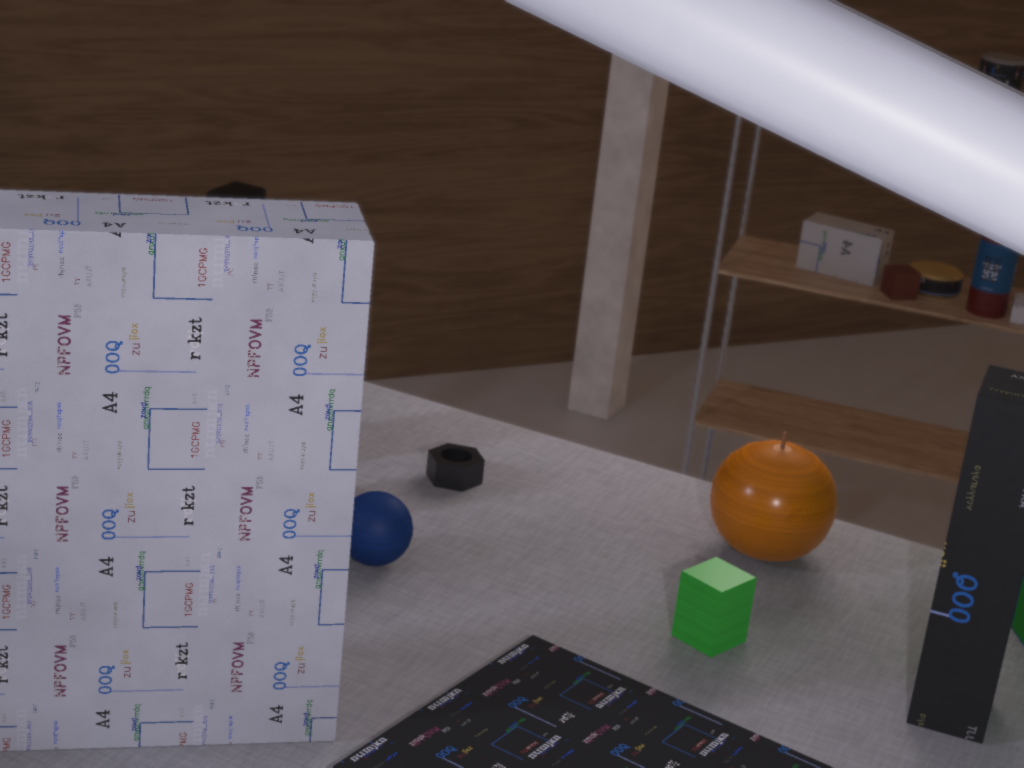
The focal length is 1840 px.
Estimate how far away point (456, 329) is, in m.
3.686
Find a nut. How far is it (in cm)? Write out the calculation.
Position in the image: (455, 467)
Endpoints: (427, 462), (483, 472)
Apparent span = √((483 − 427)² + (472 − 462)²) = 57 px
Actual span ≈ 3.6 cm
Distance = focal length × actual span ÷ apparent span = 1840 × 3.6 ÷ 57 = 116.2 cm
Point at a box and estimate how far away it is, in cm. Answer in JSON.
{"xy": [977, 569], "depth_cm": 91.5}
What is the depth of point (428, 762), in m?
0.864
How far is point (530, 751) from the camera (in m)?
0.881
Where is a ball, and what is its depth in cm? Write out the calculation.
Position in the image: (379, 528)
Endpoints: (379, 565), (385, 492)
Apparent span = √((385 − 379)² + (565 − 492)²) = 73 px
Actual span ≈ 4.1 cm
Distance = focal length × actual span ÷ apparent span = 1840 × 4.1 ÷ 73 = 103.3 cm
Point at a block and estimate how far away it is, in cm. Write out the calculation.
Position in the image: (713, 606)
Endpoints: (705, 654), (721, 560)
Apparent span = √((721 − 705)² + (654 − 560)²) = 95 px
Actual span ≈ 5.2 cm
Distance = focal length × actual span ÷ apparent span = 1840 × 5.2 ÷ 95 = 100.7 cm
